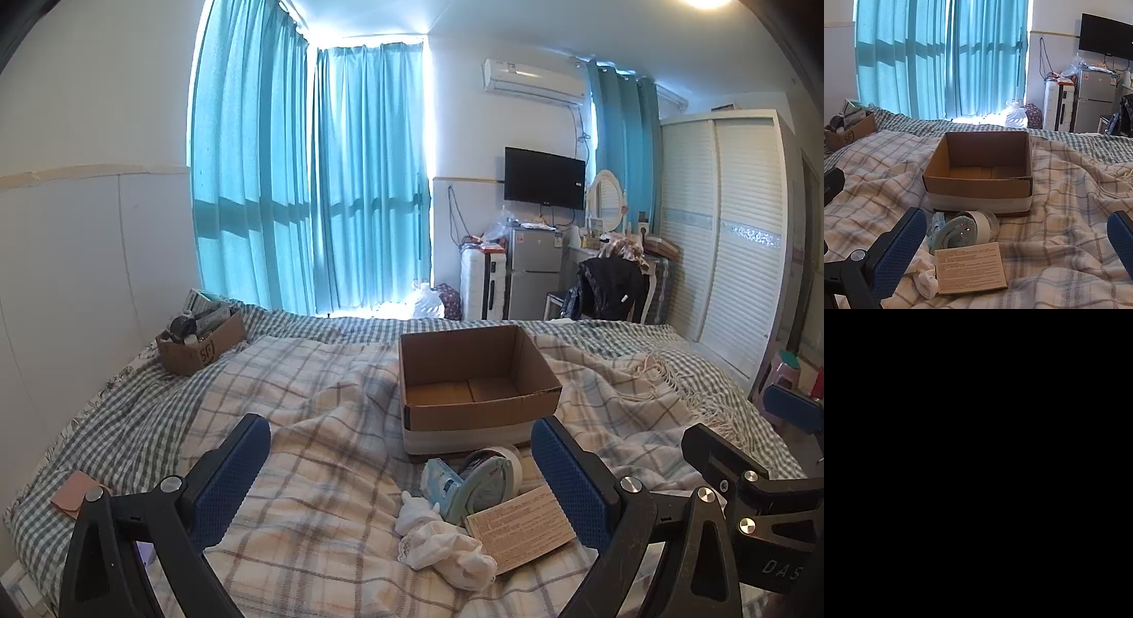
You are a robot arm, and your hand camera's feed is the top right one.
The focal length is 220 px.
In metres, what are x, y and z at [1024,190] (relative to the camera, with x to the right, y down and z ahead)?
(0.088, 0.070, 0.408)

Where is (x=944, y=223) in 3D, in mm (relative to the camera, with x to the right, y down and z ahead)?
(-67, 127, 388)

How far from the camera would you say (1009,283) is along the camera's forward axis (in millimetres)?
292

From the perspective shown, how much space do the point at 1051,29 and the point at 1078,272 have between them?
244.3 centimetres

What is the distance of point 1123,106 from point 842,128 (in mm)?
1693

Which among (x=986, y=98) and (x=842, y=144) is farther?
(x=986, y=98)

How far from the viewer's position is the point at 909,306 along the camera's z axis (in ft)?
0.853

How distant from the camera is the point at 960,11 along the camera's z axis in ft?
7.175

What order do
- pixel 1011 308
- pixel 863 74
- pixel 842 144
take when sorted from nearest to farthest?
pixel 1011 308
pixel 842 144
pixel 863 74

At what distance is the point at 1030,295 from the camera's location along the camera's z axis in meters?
0.245

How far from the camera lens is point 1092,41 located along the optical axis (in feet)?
6.245

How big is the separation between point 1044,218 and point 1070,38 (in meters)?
2.306

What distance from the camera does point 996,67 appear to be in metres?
2.447

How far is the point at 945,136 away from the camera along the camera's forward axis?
56.7 cm

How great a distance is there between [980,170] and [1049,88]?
1687 mm

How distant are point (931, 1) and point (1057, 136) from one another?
1.833 m

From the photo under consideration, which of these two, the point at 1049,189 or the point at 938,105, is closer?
the point at 1049,189

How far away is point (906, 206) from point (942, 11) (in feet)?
7.408

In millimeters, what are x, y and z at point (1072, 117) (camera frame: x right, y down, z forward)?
(947, -376, 2047)

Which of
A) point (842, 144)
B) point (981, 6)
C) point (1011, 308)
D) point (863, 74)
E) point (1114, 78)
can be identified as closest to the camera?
point (1011, 308)

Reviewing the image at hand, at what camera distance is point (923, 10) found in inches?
62.49

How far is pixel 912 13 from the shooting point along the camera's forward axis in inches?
57.37

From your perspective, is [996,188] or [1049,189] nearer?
[996,188]
